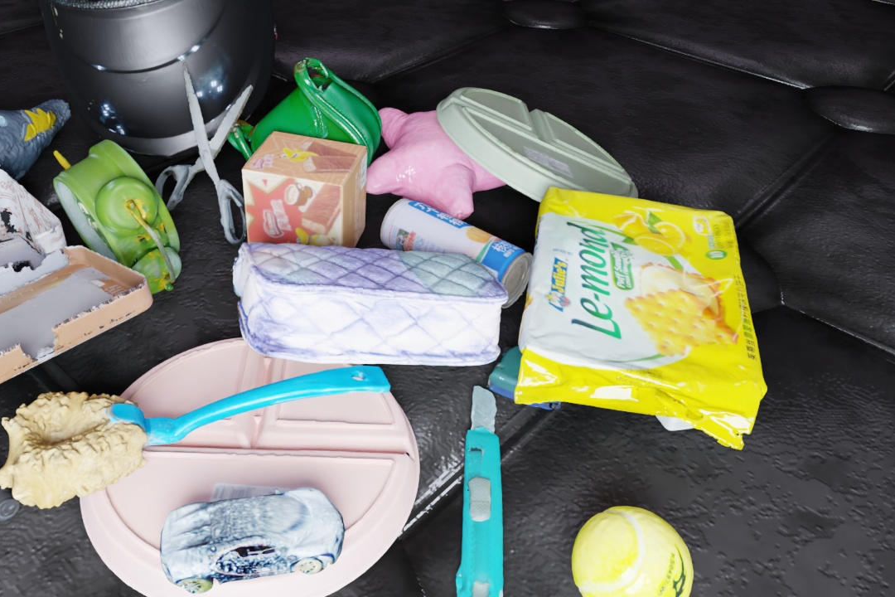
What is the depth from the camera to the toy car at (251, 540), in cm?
43.4
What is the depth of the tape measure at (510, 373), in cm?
58.3
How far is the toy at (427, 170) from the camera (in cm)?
78.8
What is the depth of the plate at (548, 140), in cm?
77.5
